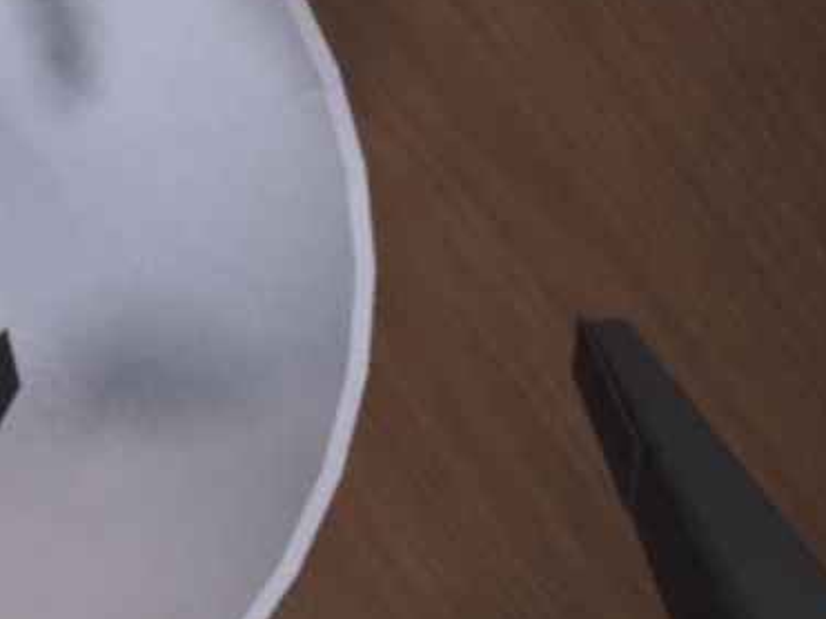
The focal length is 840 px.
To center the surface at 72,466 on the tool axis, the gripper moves 4.6 centimeters to the left and 3.9 centimeters down.
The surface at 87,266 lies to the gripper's left.
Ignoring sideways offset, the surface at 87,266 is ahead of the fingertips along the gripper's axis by 3.8 centimeters.
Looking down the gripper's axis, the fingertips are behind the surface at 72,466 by 1.6 centimeters.
